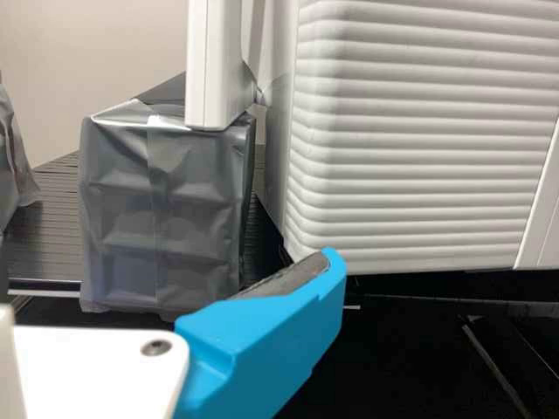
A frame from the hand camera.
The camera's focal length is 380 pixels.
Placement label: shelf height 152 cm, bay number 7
(1) From where this photo was taken, how far away is the spot at pixel (x=182, y=150)? Report lengths in inches. Roughly is fine.
Solution: 8
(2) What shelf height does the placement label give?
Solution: 152 cm
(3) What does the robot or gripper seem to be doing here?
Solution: It seems to be positioned near the wrapped block and the white ribbed object, but the exact task isn't clear from this view.
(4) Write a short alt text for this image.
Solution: A blue gripper finger in front of a grey wrapped block and a white ribbed unit.
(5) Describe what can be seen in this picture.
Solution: A large white object with horizontal ribs fills the upper right, and a block wrapped in grey tape or plastic stands to its left on a dark ridged surface. Part of another grey wrapped item shows at the left edge. A bright blue gripper finger with a dark pad reaches in from the bottom, next to a white part with a screw.
